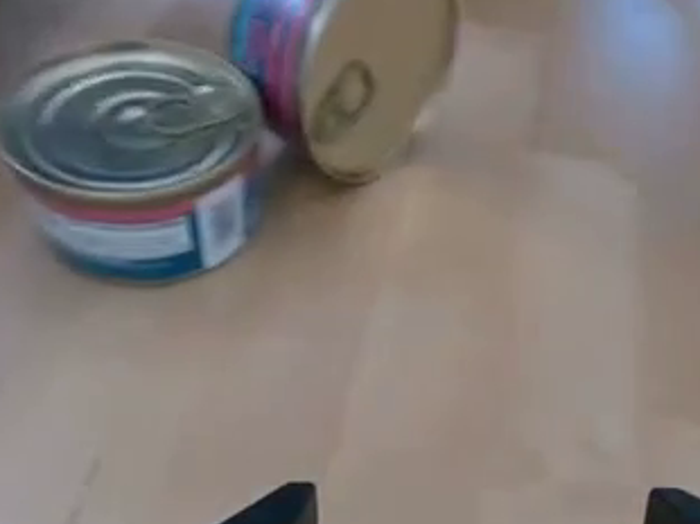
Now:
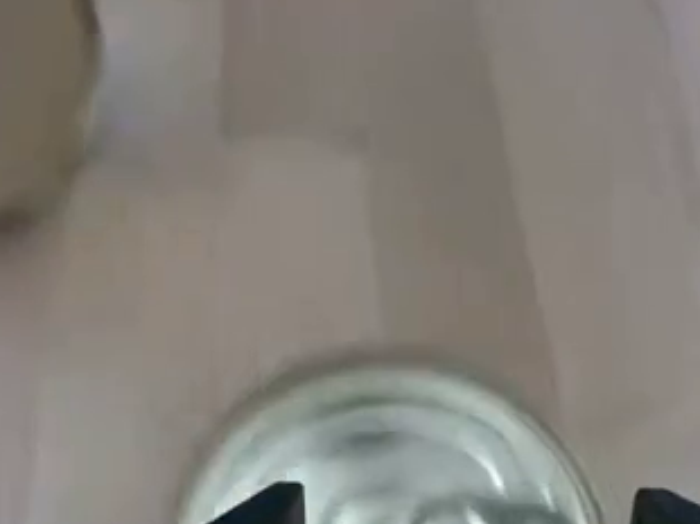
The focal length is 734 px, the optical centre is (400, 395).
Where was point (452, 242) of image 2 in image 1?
[698, 261]
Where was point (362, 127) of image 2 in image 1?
[636, 172]
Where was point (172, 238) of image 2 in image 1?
[488, 206]
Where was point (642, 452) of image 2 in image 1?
out of view
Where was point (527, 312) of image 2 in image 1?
out of view
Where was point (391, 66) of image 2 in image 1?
[662, 138]
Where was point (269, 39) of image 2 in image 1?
[572, 100]
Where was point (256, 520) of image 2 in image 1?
on the gripper
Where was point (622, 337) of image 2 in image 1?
out of view
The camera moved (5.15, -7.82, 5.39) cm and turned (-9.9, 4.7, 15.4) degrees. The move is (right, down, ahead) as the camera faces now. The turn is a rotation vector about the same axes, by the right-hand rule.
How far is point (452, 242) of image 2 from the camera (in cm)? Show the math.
In image 1: (698, 261)
Lens distortion: small
Without the rotation = (698, 261) rotated by (9.9, -4.7, -15.4) degrees = (581, 61)
Parallax in y = 61 − 242 = -181 px
Pixels from centre = 61 − 395 = -334 px
Depth = (focal length × move down − pixels from centre × move ahead) ÷ parallax = (734 × (-7.82) − (-334) × 5.39) ÷ (-181) = (-5739.88 − (-1800.26)) ÷ (-181) = -3939.62 ÷ (-181) = 21.8 cm
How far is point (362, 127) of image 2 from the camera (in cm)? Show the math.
In image 1: (636, 172)
Lens distortion: small
Without the rotation = (636, 172) rotated by (9.9, -4.7, -15.4) degrees = (499, -20)
Parallax in y = -20 − 127 = -147 px
Pixels from centre = -20 − 395 = -415 px
Depth = (focal length × move down − pixels from centre × move ahead) ÷ parallax = (734 × (-7.82) − (-415) × 5.39) ÷ (-147) = (-5739.88 − (-2236.85)) ÷ (-147) = -3503.03 ÷ (-147) = 23.8 cm
